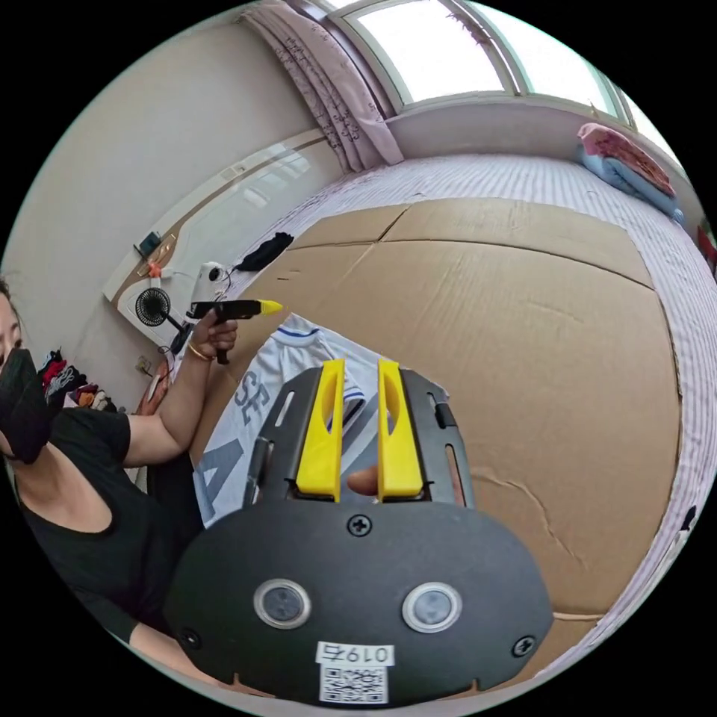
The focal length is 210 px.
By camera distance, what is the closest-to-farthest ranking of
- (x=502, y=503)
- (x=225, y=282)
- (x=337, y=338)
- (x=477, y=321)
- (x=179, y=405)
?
(x=502, y=503) < (x=477, y=321) < (x=337, y=338) < (x=179, y=405) < (x=225, y=282)

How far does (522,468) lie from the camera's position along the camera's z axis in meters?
0.214

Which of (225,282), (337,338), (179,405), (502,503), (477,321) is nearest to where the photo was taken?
(502,503)

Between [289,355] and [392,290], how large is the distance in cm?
31.5

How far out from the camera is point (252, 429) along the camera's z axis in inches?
18.34

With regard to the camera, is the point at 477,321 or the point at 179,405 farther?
the point at 179,405

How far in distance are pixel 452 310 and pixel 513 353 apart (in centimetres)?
15.9

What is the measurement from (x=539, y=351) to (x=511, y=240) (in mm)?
387

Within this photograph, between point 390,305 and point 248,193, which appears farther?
point 248,193

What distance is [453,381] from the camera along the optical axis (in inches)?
13.03

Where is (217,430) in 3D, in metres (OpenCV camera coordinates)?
(-0.404, 0.188, 0.526)

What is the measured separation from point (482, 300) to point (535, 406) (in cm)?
24.5

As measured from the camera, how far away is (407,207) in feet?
2.585

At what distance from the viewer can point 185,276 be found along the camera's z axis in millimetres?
1387

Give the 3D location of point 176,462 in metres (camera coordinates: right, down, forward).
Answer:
(-0.726, 0.392, 0.616)

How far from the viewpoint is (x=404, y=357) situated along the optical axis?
1.311 feet

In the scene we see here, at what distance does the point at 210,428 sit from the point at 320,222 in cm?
134.1

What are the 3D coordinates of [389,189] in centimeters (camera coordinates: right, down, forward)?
(25.7, -127.2, 116.6)

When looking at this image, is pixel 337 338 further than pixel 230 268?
No

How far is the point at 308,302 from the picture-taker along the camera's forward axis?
2.206 ft

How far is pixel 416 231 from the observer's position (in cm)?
63.8

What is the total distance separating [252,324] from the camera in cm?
77.5

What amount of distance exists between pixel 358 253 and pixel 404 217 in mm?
283
